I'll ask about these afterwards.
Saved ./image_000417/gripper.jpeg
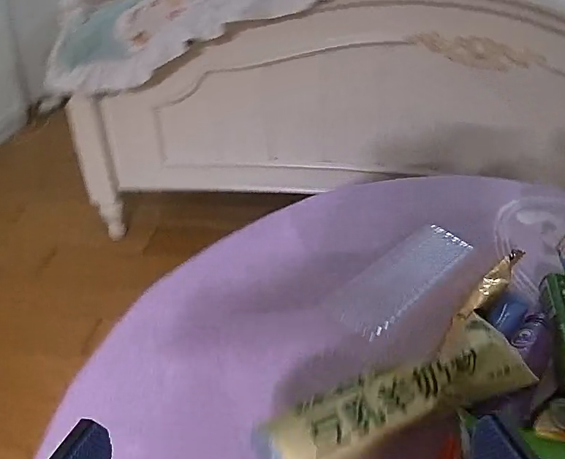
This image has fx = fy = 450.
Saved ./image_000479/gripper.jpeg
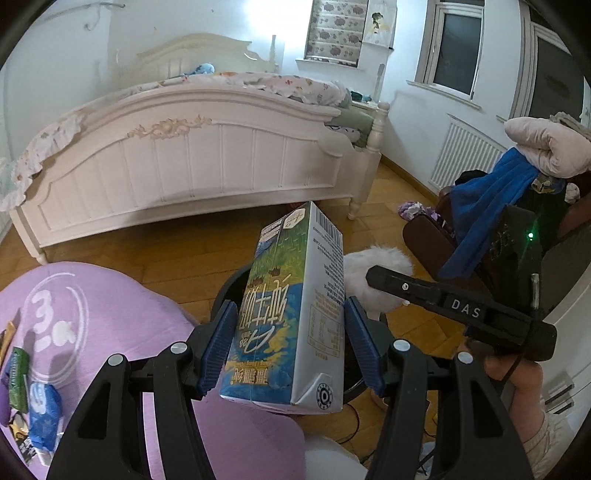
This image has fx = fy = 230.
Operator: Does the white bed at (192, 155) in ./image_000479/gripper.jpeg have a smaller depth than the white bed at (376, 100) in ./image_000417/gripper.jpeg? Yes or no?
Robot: Yes
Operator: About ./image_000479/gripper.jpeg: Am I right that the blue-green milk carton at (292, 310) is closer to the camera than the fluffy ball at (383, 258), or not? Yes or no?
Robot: Yes
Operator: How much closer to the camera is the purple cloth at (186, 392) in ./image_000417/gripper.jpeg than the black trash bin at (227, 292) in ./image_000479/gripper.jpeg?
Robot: 13.9 cm
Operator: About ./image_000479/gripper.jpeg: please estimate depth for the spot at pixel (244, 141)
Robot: 80.3 cm
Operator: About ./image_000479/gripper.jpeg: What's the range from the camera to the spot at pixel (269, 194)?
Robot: 102.5 cm
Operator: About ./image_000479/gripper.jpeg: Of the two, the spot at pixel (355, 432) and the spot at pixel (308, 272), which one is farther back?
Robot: The spot at pixel (355, 432)
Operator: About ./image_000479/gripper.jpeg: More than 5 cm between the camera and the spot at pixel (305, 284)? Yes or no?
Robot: Yes
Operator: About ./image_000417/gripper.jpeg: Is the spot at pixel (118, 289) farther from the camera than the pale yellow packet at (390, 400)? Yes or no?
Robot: Yes
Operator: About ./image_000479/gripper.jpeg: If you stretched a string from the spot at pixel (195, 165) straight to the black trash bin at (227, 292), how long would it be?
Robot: 66.3 cm
